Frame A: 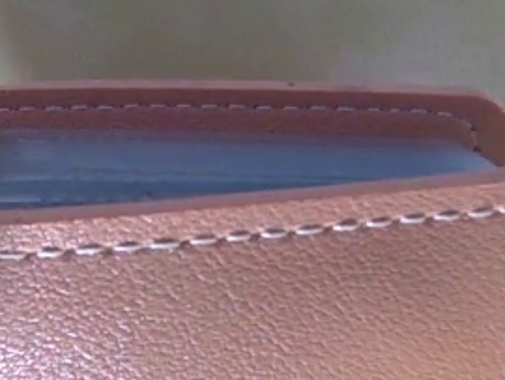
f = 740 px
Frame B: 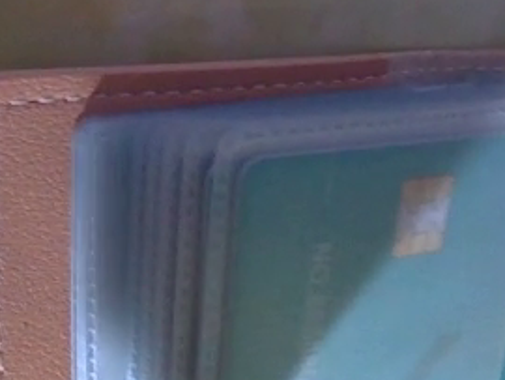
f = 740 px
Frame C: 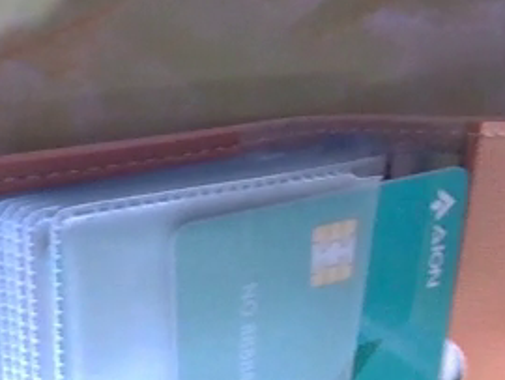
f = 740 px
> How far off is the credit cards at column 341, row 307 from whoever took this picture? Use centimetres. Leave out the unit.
12.3
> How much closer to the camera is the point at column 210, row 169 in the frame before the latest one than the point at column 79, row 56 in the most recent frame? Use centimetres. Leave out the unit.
2.2
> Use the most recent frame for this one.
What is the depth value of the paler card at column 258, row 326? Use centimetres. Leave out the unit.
11.6
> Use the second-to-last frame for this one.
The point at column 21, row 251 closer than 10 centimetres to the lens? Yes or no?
yes
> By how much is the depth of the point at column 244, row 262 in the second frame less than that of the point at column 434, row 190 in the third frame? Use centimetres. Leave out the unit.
3.7
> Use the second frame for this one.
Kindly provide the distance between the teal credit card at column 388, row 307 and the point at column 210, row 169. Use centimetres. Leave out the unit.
3.6
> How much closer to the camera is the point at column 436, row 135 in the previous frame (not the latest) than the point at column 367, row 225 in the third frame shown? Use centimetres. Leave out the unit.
2.4
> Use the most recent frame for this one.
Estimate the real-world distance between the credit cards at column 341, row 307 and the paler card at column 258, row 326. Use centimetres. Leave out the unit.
1.5
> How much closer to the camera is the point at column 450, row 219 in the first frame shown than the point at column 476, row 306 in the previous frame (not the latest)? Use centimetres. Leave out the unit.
4.7
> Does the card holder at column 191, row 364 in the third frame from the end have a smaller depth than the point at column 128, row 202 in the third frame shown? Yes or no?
yes
